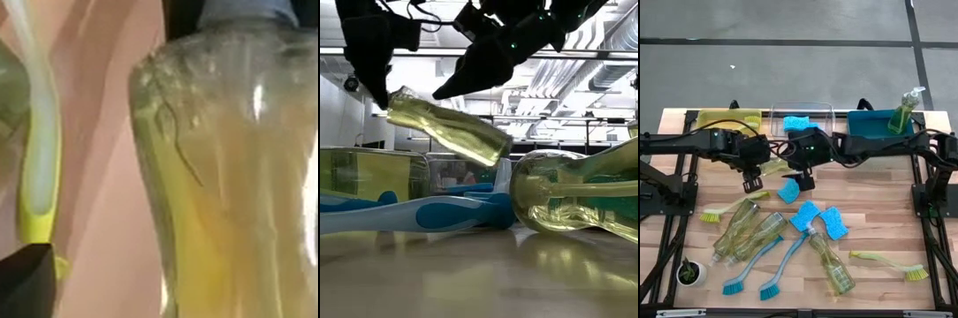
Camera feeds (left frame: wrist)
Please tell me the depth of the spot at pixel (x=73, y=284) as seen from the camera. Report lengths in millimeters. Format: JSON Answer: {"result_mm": 276}
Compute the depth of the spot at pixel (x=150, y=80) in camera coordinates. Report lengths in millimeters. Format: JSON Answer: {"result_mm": 140}
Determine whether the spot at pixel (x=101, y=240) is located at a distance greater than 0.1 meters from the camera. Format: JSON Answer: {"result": true}
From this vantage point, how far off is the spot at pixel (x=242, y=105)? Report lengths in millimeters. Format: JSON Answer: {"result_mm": 131}
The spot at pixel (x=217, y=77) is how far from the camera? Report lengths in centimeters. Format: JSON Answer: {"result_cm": 13.4}
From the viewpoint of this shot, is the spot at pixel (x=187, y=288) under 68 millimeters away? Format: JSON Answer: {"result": false}
